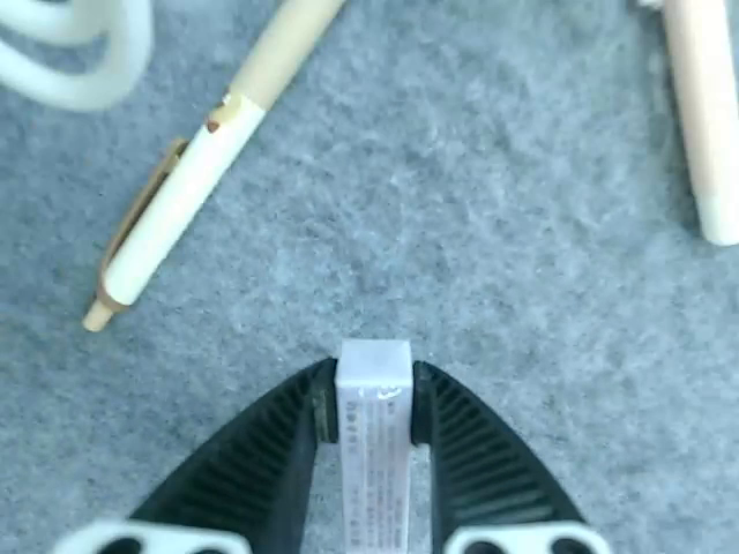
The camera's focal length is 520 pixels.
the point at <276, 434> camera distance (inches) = 3.9
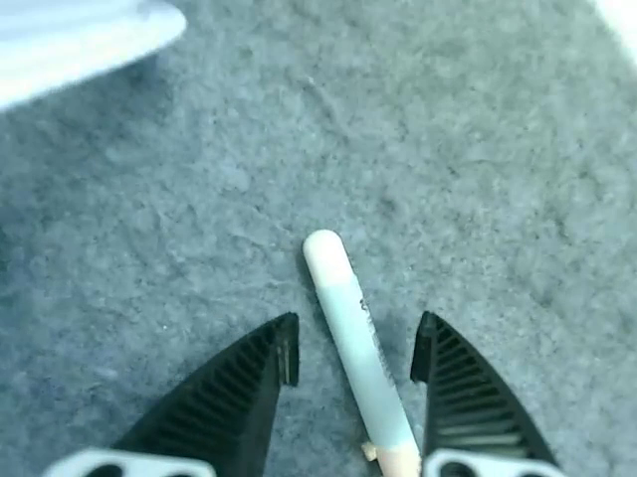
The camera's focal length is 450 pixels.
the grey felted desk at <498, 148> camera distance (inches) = 5.3
